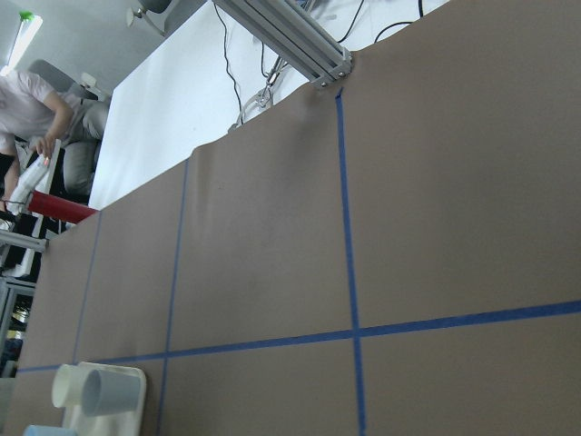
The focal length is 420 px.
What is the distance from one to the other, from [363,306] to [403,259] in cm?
7.3

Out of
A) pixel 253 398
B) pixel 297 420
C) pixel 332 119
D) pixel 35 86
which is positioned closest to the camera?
pixel 297 420

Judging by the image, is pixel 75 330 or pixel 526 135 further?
pixel 75 330

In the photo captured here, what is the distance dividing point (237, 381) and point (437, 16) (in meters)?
0.563

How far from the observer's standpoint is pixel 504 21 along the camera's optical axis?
47.5 centimetres

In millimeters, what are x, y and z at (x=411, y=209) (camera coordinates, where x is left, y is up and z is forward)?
(-139, 8, 485)

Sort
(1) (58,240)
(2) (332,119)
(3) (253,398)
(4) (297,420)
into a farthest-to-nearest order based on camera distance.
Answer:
(1) (58,240) > (2) (332,119) > (3) (253,398) > (4) (297,420)

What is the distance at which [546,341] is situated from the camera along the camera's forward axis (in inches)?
14.06

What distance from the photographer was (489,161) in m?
0.440

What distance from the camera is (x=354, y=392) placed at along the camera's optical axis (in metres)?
0.466

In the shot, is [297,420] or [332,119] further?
[332,119]

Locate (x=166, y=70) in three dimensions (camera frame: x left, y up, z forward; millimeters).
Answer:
(414, 484, 1389)

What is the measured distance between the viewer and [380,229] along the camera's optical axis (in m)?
0.506

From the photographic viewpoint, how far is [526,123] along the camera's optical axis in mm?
424

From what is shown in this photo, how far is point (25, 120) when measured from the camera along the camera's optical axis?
2480 mm

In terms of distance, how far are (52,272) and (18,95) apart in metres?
1.634

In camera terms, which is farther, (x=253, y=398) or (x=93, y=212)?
(x=93, y=212)

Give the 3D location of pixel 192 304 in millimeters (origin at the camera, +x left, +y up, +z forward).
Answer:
(170, -152, 725)

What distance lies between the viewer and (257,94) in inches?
37.72

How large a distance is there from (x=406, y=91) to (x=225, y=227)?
36.8 cm

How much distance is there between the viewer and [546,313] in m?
0.364

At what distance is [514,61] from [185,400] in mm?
648

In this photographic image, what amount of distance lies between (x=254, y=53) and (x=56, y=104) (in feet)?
5.626
